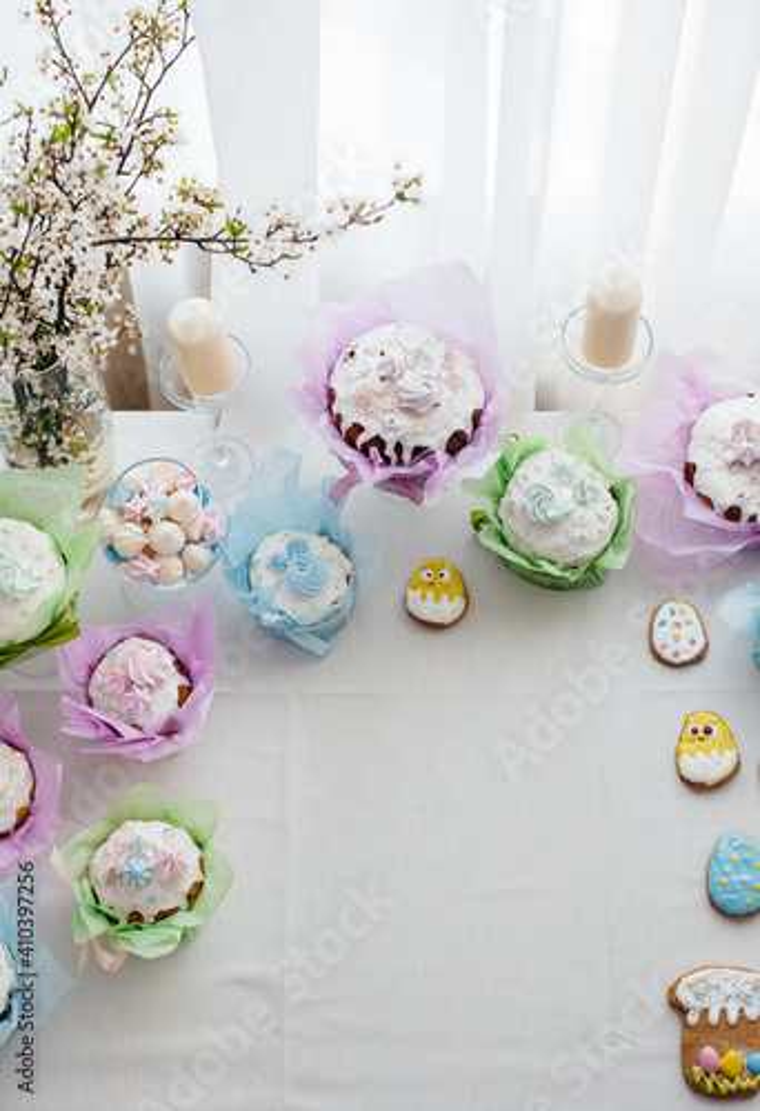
How far off is the white pillar candle located at (612, 318) from whoever took this picture? ~151cm.
Under 300cm from the camera, the green tissue paper wrapper located at (536, 563)? True or false? True.
Range to the pink tissue paper wrapper located at (425, 309)? ~155cm.
How far is the surface at (487, 921) from me, looking through this camera? ~145cm.
Camera-to-glass bowl range? ~151cm.
